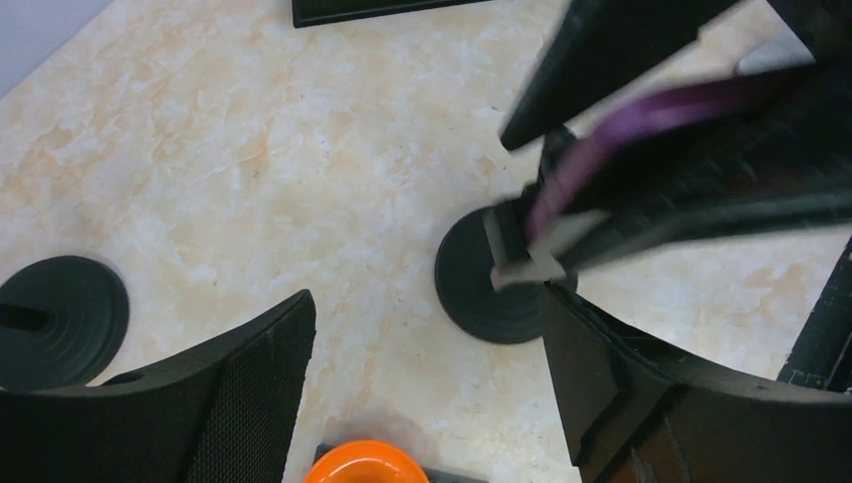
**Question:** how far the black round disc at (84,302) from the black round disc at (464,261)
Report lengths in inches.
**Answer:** 12.0 in

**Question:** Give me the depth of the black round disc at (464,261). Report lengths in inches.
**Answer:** 13.6 in

